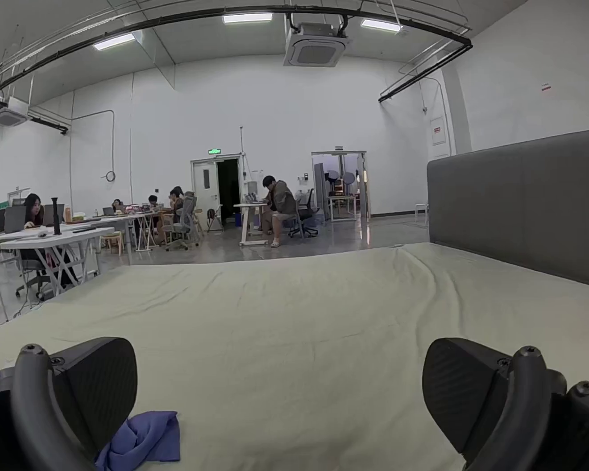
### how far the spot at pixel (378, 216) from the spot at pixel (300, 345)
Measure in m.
~7.56 m.

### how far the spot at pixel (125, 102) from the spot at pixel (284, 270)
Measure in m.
~8.11 m.

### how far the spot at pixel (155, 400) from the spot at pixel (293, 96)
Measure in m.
~7.69 m.

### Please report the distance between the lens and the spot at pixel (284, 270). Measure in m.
~1.17 m.

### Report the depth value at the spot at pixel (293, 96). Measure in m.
~6.69 m.

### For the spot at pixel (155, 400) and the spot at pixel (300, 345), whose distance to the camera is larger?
The spot at pixel (300, 345).

